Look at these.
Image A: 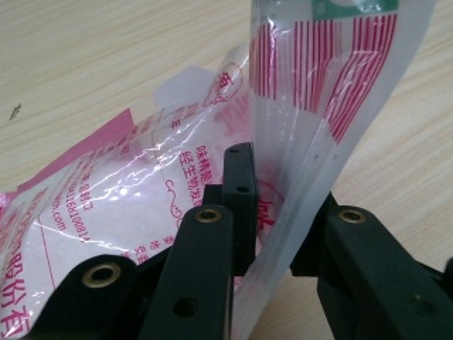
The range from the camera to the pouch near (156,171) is 0.145 m.
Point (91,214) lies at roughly 0.134 m from the camera.
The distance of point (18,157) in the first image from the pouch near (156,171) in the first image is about 0.113 m.
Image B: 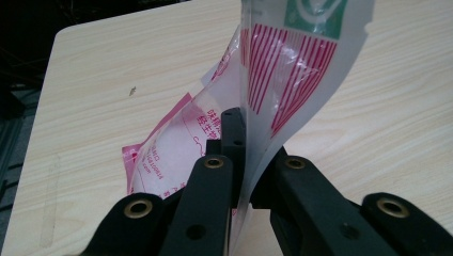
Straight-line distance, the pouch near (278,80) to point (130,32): 0.361 m.
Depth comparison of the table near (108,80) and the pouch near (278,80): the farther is the table.
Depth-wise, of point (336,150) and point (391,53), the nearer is point (336,150).
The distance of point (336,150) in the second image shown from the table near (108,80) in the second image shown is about 0.276 m.
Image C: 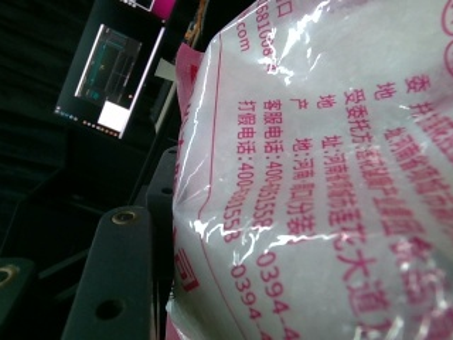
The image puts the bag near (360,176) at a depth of 0.074 m.
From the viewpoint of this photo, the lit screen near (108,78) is 1.388 m away.
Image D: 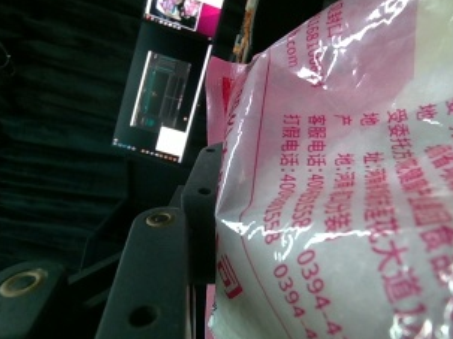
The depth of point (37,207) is 2.056 m.
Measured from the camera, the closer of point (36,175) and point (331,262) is point (331,262).
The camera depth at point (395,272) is 0.059 m.
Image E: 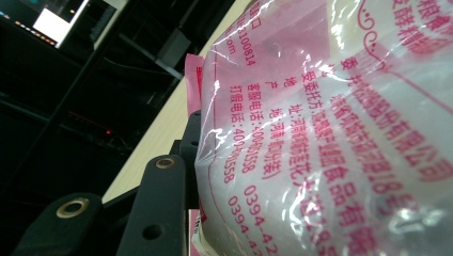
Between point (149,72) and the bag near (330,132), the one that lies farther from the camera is point (149,72).
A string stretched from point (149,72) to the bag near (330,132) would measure 1.875 m.
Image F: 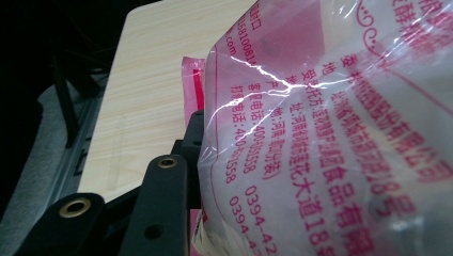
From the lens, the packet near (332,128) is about 0.077 m away.
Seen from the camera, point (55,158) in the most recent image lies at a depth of 1.081 m.
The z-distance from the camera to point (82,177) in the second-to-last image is 1.299 m.
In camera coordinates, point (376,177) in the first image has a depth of 0.145 m.
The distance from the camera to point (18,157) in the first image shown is 0.201 m.
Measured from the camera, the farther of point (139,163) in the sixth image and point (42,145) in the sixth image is point (42,145) in the sixth image.
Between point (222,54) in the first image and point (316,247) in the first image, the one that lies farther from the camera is point (222,54) in the first image.
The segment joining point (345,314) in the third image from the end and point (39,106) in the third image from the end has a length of 2.163 m.
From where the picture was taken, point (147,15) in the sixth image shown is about 0.397 m away.
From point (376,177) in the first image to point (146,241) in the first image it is 0.111 m.
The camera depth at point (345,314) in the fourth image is 0.062 m.
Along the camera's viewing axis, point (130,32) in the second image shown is 0.369 m out.
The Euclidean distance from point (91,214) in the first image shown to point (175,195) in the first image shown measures 0.036 m.
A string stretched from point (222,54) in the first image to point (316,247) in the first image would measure 0.173 m.
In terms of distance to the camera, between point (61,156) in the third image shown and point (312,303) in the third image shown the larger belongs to point (61,156) in the third image shown.
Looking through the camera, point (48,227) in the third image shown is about 1.429 m away.
